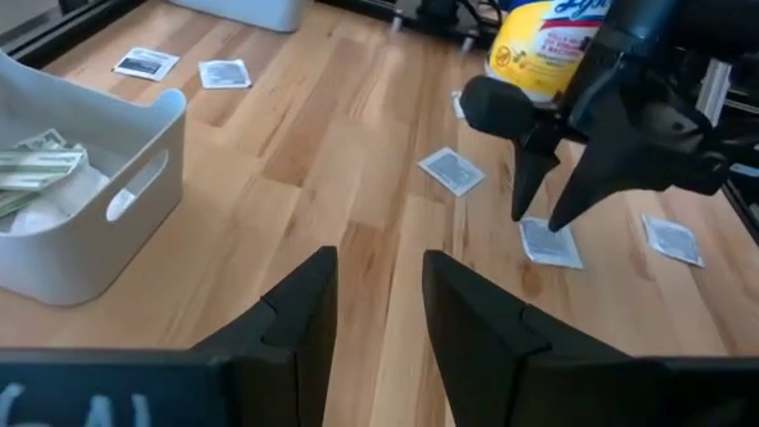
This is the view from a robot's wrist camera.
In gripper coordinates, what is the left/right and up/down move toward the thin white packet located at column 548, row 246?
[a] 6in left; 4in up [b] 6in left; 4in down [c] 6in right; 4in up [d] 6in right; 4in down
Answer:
d
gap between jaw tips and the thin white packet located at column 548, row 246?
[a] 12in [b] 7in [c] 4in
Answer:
a
